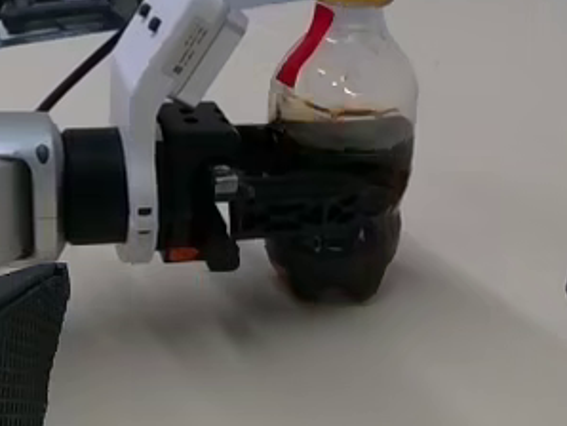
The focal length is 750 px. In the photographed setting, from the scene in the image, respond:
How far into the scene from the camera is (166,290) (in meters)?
0.381

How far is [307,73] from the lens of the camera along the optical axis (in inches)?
12.76

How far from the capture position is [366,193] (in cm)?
33.2

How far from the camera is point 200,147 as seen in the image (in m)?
0.301

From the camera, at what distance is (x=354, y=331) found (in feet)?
1.181

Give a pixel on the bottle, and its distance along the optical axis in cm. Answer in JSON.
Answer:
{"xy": [341, 132], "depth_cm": 32.3}

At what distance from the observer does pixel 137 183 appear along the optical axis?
0.967 feet

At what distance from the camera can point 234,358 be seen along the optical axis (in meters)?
0.342

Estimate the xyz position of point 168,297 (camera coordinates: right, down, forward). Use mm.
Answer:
(-58, 42, 376)

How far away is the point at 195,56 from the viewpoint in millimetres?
290

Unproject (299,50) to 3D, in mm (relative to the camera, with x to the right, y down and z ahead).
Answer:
(7, -71, 330)
